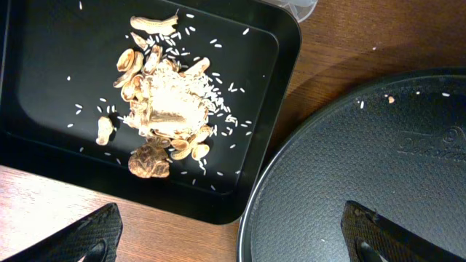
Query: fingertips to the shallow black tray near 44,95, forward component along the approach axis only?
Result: Approx. 15.2 cm
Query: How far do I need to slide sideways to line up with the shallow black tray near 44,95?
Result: Left 18.7 cm
